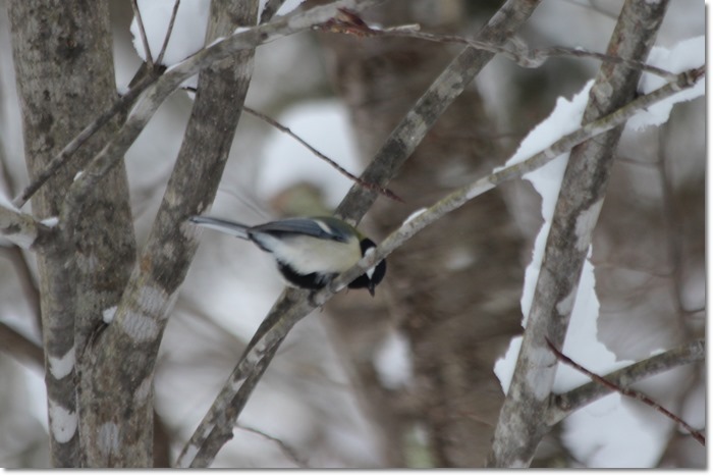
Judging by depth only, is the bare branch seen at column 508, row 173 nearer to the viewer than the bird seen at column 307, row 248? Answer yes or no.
Yes

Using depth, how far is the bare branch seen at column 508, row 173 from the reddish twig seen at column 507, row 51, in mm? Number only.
74

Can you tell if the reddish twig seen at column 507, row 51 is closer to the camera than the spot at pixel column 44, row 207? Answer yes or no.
Yes

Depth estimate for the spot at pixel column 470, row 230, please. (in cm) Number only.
131.6

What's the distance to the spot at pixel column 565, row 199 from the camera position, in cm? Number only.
78.6

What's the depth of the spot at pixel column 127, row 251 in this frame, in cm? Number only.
96.2

